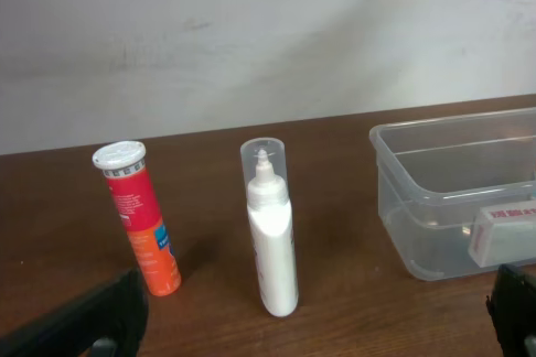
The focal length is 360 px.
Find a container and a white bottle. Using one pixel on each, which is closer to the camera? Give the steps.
Container: pixel (457, 160), depth ≈ 39.6 cm
White bottle: pixel (268, 196), depth ≈ 23.9 cm
Depths: 23.9 < 39.6
Answer: white bottle
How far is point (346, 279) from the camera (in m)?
0.323
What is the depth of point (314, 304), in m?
0.300
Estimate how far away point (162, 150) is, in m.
0.562
